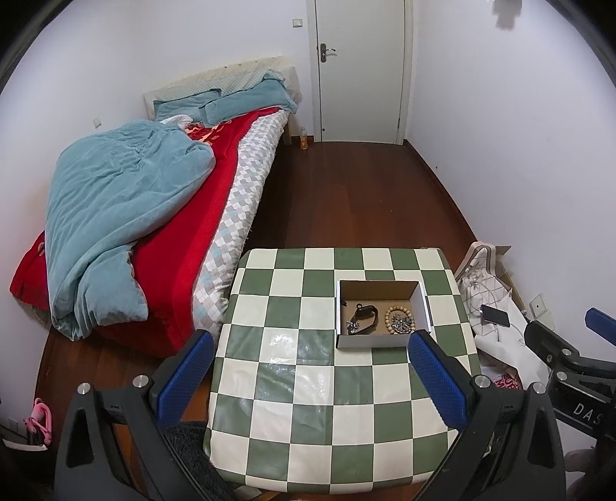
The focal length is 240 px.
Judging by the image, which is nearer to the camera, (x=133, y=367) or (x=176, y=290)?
(x=176, y=290)

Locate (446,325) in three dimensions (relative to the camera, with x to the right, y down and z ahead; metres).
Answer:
(0.317, 0.149, 0.469)

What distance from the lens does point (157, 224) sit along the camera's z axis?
2.049 feet

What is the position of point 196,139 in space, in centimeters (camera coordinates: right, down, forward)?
(-77.7, -83.6, 132.4)

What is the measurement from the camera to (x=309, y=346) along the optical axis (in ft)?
1.532

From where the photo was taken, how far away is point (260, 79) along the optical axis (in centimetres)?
160.7

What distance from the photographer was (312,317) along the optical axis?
0.510m

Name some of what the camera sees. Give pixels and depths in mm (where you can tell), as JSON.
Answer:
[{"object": "teal duvet", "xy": [127, 215], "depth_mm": 547}, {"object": "small open cardboard box", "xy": [380, 340], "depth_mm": 422}, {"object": "black watch", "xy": [364, 314], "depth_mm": 492}, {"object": "phone", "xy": [496, 315], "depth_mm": 701}, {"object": "white door", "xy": [360, 69], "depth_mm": 1590}, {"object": "wooden bead bracelet", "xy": [398, 320]}]

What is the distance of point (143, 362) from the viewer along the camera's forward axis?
0.832 m

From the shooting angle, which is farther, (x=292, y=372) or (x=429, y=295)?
(x=429, y=295)

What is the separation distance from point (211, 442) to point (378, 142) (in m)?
2.630

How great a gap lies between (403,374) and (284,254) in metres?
0.421

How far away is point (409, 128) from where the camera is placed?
77.79 inches

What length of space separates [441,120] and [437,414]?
1.830 m

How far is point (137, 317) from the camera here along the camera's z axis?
0.454 m

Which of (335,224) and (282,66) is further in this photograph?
(282,66)

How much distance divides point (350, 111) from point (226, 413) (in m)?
2.429

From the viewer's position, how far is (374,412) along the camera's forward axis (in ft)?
1.204
